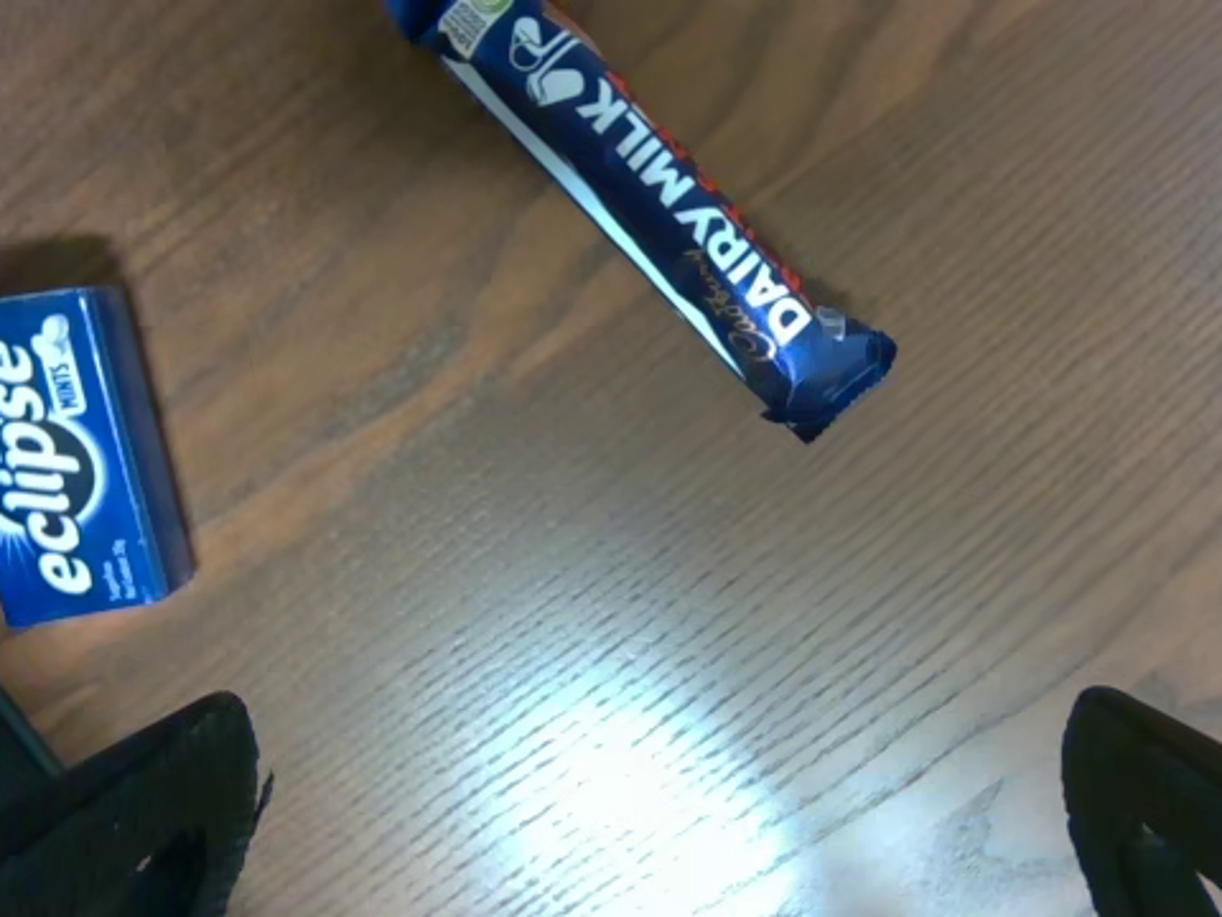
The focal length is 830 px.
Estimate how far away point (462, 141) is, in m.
0.212
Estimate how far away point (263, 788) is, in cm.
23.0
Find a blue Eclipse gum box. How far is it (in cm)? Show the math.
Position in the image: (34, 355)
Opposite edges: (19, 298), (97, 609)
Apparent size = sqrt((97 - 19)^2 + (609 - 298)^2) = 321 px
Actual size: about 7.5 cm
Depth = focal length * actual size / apparent size = 830 * 7.5 / 321 = 19.4 cm
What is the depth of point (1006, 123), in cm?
22.1
